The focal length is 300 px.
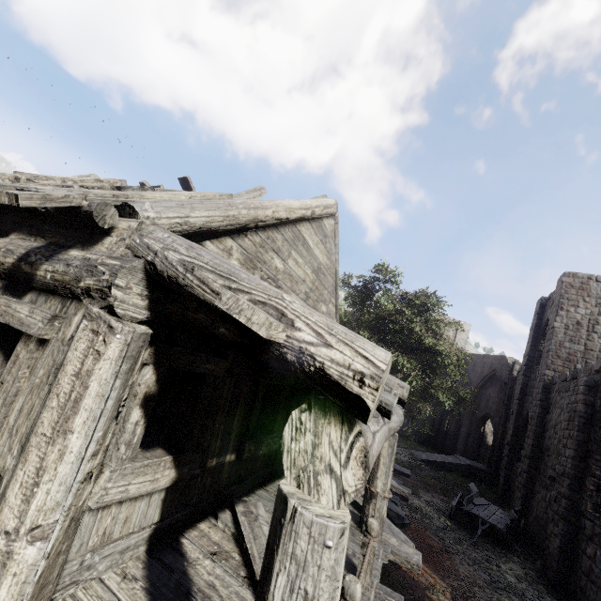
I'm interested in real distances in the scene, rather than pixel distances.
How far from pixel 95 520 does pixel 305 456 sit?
2326 millimetres

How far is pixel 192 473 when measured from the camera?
3664mm

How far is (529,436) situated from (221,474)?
59.0 feet

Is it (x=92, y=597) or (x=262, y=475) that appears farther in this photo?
(x=262, y=475)

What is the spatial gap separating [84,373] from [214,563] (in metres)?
2.77

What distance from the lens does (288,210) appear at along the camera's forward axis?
5.14 meters

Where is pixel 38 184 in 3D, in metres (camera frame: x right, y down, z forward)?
(-3.10, -1.37, 3.54)

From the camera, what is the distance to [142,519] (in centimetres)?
317

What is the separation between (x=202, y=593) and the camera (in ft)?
9.71

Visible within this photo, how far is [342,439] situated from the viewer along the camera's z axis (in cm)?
179

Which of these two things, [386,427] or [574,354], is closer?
[386,427]

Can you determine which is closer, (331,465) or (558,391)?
(331,465)

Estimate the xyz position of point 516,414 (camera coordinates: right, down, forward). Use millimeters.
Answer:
(13940, 7380, 19438)

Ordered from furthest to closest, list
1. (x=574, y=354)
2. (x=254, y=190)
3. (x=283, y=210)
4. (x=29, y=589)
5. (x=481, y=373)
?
(x=481, y=373)
(x=574, y=354)
(x=254, y=190)
(x=283, y=210)
(x=29, y=589)

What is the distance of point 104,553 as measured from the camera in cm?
274

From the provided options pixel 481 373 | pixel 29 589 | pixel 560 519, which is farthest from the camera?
pixel 481 373

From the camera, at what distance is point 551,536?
10656 mm

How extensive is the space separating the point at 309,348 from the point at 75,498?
6.67 ft

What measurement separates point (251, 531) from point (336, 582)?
9.63 ft

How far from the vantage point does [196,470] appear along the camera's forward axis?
3729 mm

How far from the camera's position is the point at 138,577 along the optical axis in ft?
9.43

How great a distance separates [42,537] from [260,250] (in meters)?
3.93

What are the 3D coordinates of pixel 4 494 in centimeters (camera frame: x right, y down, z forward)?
(-204, 133, 207)
